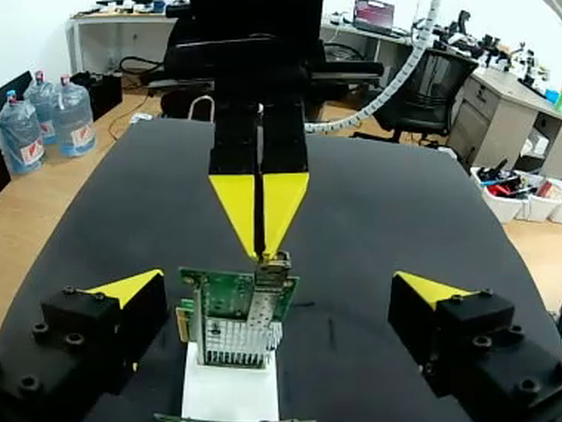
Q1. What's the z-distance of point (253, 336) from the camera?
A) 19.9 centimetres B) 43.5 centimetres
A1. A)

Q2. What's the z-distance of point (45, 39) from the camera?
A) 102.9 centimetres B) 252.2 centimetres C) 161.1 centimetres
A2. C)

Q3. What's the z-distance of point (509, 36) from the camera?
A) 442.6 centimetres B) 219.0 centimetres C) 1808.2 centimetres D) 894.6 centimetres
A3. B)

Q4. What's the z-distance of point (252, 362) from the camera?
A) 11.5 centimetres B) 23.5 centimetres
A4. B)

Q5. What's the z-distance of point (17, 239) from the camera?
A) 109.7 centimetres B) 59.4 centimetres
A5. A)

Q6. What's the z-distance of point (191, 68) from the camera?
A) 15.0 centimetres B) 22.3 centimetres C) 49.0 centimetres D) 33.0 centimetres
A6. A)

